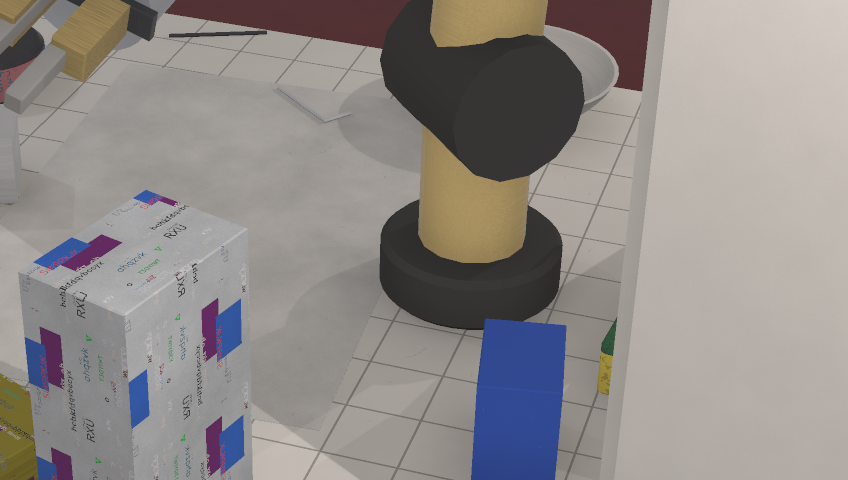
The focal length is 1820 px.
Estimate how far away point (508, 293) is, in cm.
107.9
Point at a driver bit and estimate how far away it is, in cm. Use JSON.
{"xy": [217, 34], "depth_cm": 142.0}
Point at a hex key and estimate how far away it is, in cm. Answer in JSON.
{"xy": [311, 110], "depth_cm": 131.7}
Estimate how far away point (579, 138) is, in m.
1.301
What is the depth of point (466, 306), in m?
1.079
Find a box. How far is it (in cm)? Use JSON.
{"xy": [518, 401], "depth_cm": 93.7}
